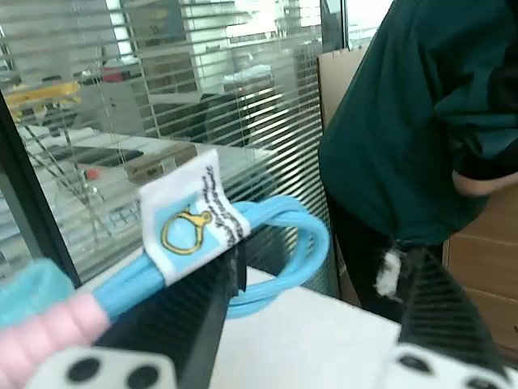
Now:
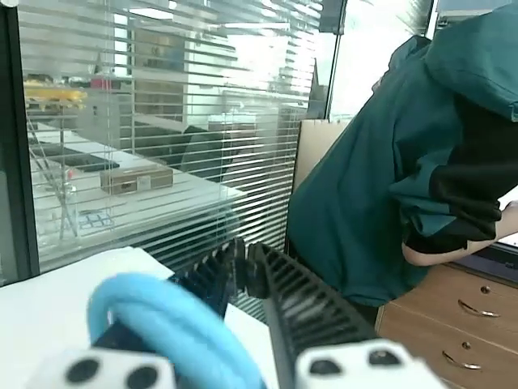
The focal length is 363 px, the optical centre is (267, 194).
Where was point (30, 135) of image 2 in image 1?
[33, 144]
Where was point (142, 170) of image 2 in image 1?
[163, 153]
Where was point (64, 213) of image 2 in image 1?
[92, 216]
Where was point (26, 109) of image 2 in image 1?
[17, 120]
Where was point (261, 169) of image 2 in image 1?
[286, 122]
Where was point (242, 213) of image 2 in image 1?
[276, 173]
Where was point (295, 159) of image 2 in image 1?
[319, 102]
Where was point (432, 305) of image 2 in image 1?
[502, 226]
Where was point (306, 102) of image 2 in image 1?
[319, 35]
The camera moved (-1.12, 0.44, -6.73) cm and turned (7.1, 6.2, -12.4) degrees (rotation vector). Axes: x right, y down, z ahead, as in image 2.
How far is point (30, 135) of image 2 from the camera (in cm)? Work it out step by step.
Same point in image 1: (33, 144)
Lens distortion: small
Without the rotation = (33, 144) rotated by (-7.1, -6.2, 12.4) degrees = (-9, 131)
Disparity in x = -9 − 30 = -39 px
Pixels from centre = -9 − 267 = -276 px
Depth = (focal length × move right − pixels from centre × move ahead) ÷ disparity = (363 × (-1.12) − (-276) × (-6.73)) ÷ (-39) = (-406.56 − 1857.48) ÷ (-39) = -2264.04 ÷ (-39) = 58.1 cm
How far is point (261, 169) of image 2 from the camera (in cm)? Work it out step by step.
Same point in image 1: (286, 122)
Lens distortion: small
Without the rotation = (286, 122) rotated by (-7.1, -6.2, 12.4) degrees = (257, 169)
Disparity in x = 257 − 261 = -4 px, too small to triangulate
Depth ≈ 106.4 cm
